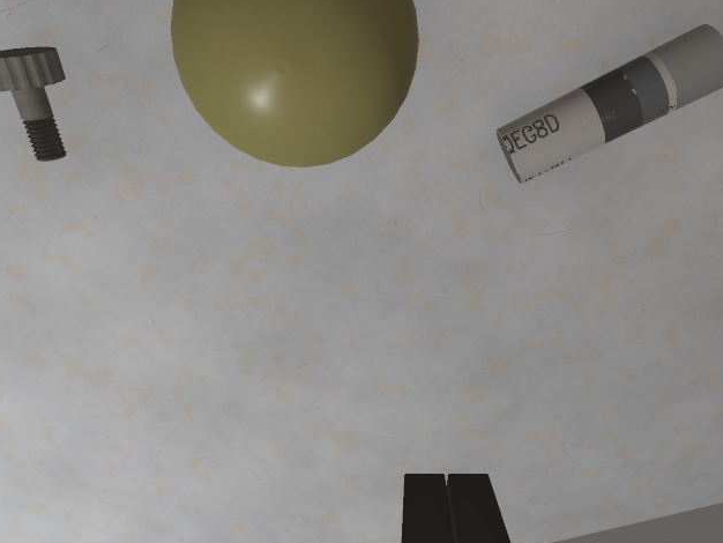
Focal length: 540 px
[request] Am I right that the ball @ [296, 71] is closer to the camera than the surface at [155, 243], or not?
[reply] yep
[request] Could you estimate how far the surface at [321, 186] is from the camera? Reply in plain English.
[reply] In this image, the depth of the surface at [321, 186] is roughly 207 mm.
[request] What's the spatial distance between the battery @ [617, 103] and the bolt @ [30, 94]? Reply in plain English.
[reply] The direct distance between the battery @ [617, 103] and the bolt @ [30, 94] works out to 188 mm.
[request] whether the surface at [710, 310] is farther from the viewer than the battery @ [617, 103]
[reply] yep
[request] the depth at the bolt @ [30, 94]? Reply in plain English.
[reply] The bolt @ [30, 94] is at a depth of 173 mm.
